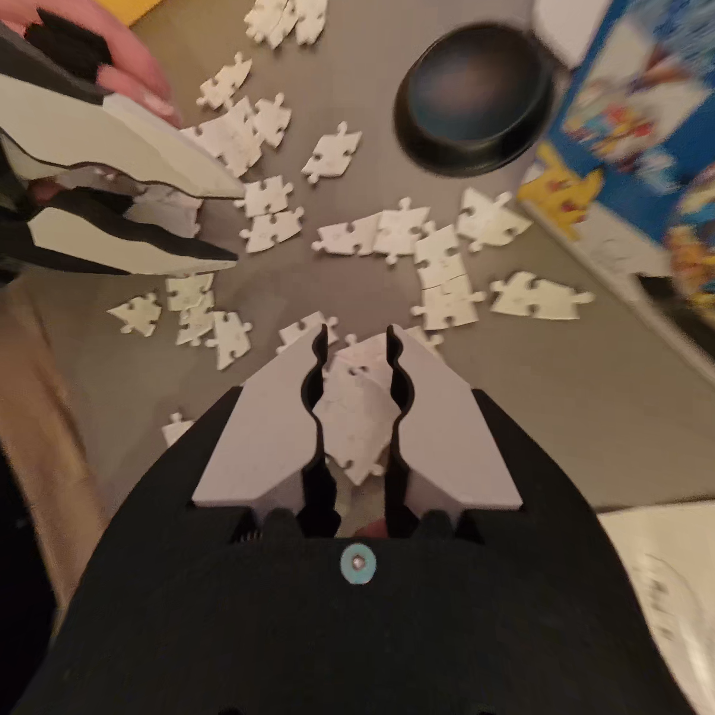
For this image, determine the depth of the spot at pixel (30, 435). 9.7 in
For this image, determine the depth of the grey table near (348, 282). 7.5 in
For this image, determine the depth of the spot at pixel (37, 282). 9.9 in
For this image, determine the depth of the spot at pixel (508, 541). 2.2 in
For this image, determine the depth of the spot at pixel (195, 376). 8.3 in
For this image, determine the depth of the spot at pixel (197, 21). 9.2 in
